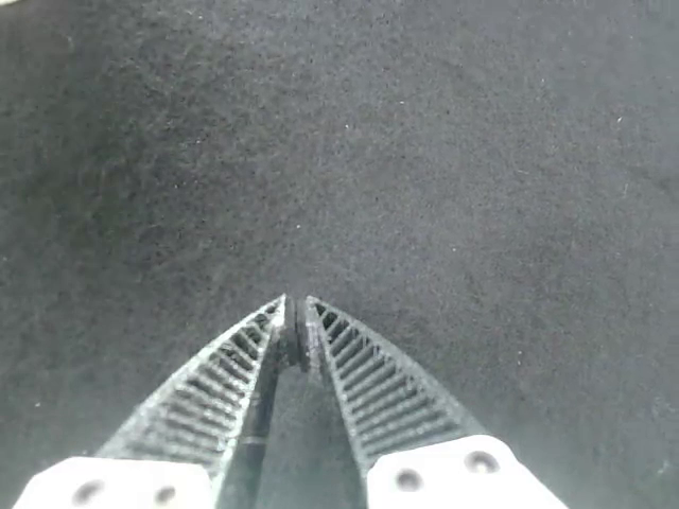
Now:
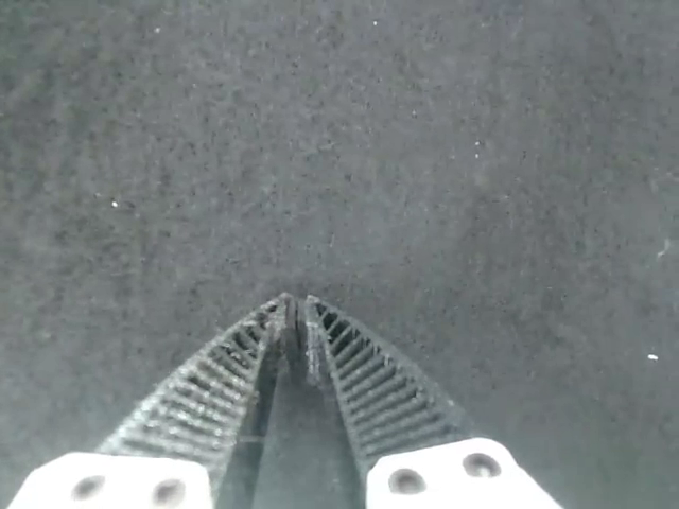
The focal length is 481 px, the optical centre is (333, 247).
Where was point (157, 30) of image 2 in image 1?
[300, 227]
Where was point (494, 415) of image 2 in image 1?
out of view
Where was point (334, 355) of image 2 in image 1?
moved
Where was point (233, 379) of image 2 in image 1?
moved
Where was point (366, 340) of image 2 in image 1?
moved
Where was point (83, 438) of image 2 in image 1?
out of view
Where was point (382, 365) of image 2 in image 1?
moved
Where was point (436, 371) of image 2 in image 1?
out of view
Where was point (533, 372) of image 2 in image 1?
out of view
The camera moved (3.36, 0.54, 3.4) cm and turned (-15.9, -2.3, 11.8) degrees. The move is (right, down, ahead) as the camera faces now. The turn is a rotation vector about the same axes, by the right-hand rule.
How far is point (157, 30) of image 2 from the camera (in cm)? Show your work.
Same point in image 1: (300, 227)
Lens distortion: small
Corrected for the turn = (300, 227) rotated by (15.9, 2.3, -11.8) degrees = (300, 95)
Disparity in x = 300 − 157 = 143 px
Pixels from centre = 300 − 333 = -33 px
Depth = (focal length × move right − pixels from centre × move ahead) ÷ disparity = (481 × 3.36 − (-33) × 3.4) ÷ 143 = (1616.16 − (-112.2)) ÷ 143 = 1728.36 ÷ 143 = 12.1 cm
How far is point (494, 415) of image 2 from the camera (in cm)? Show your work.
Same point in image 1: out of view, so can't triangulate
Depth ≈ 14.2 cm
